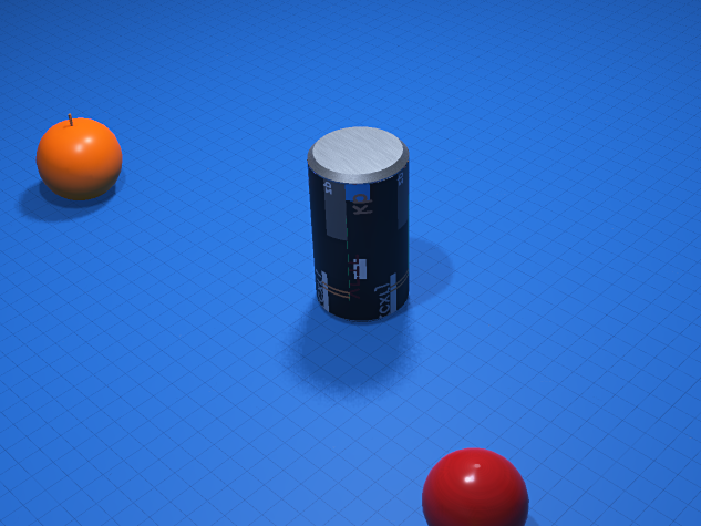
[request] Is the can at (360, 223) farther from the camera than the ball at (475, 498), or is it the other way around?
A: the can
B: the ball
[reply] A
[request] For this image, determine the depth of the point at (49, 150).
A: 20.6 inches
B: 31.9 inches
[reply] B
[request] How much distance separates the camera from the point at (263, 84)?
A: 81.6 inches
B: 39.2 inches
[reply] B
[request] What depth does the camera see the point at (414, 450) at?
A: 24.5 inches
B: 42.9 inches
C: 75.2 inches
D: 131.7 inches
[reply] A
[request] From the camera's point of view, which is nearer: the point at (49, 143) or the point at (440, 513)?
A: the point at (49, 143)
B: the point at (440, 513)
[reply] B
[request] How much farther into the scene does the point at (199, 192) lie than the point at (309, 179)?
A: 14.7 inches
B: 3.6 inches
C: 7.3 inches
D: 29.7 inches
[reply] C
